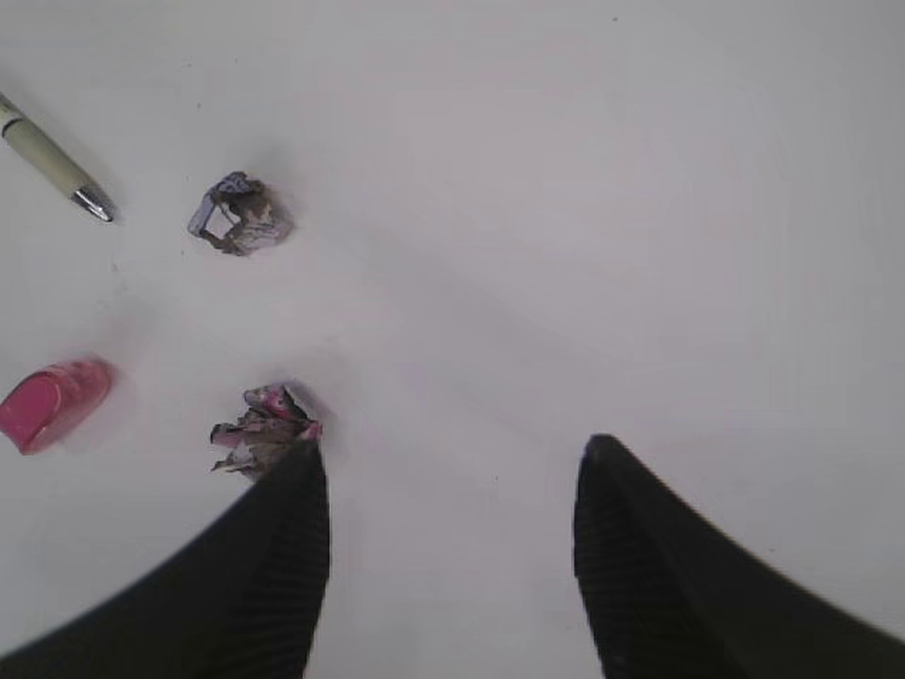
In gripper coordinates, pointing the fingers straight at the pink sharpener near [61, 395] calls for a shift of 143 mm to the left and 63 mm down.
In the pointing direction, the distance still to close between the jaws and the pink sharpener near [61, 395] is 130 mm.
